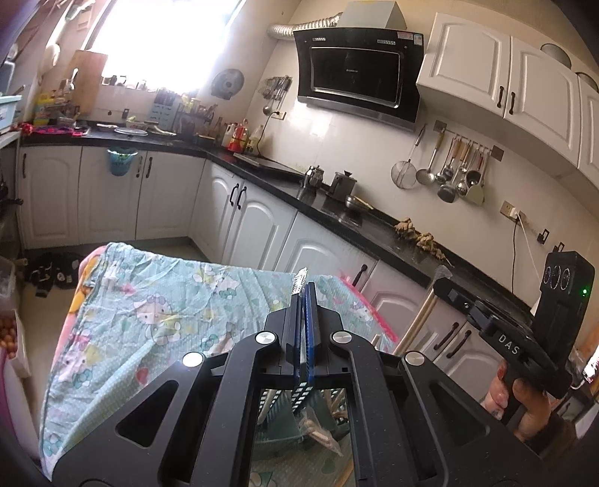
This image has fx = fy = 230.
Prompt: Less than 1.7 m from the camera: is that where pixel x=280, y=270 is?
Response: yes

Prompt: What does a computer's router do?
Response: Directs data between networks

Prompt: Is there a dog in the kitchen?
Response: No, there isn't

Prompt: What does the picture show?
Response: A kitchen with white cabinets and dark countertops, seen past black gripper jaws, with a patterned light blue cloth in the middle and a hand holding a black device on the right.

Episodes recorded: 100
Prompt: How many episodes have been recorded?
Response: 100 episodes

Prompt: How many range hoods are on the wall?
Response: Just one

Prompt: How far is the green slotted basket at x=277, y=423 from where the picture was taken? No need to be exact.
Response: 0.23 m

